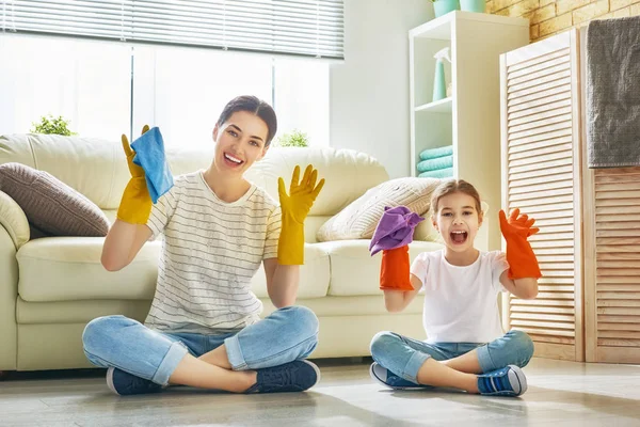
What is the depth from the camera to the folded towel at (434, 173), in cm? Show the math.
Edges: (419, 177), (453, 171)
True span across the view ≈ 17.1 cm
Apparent span = √((453 − 419)² + (177 − 171)²) = 35 px
Focal length ≈ 820 px
Distance = focal length × true span / apparent span = 820 × 17.1 / 35 = 400.6 cm
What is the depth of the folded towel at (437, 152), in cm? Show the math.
Edges: (418, 156), (453, 149)
True span across the view ≈ 17.3 cm
Apparent span = √((453 − 418)² + (156 − 149)²) = 36 px
Distance = focal length × true span / apparent span = 820 × 17.3 / 36 = 394.1 cm
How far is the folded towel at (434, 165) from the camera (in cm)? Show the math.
Edges: (416, 168), (453, 160)
True span across the view ≈ 18.5 cm
Apparent span = √((453 − 416)² + (168 − 160)²) = 38 px
Distance = focal length × true span / apparent span = 820 × 18.5 / 38 = 399.2 cm
